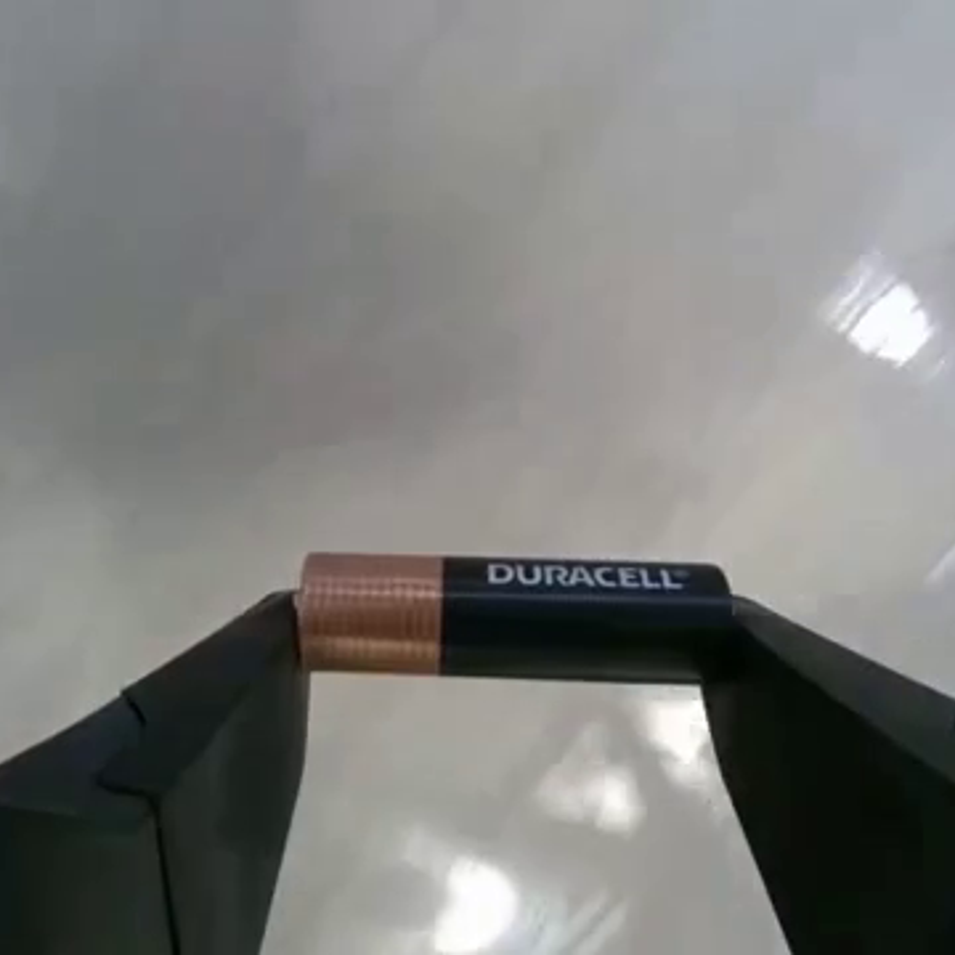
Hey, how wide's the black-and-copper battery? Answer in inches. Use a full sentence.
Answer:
The black-and-copper battery measures 0.5 in across.
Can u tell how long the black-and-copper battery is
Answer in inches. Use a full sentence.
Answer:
Measured end to end, the black-and-copper battery is approximately 1.9 in.
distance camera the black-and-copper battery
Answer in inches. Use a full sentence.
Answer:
The picture puts the black-and-copper battery at a depth of 3.7 in.
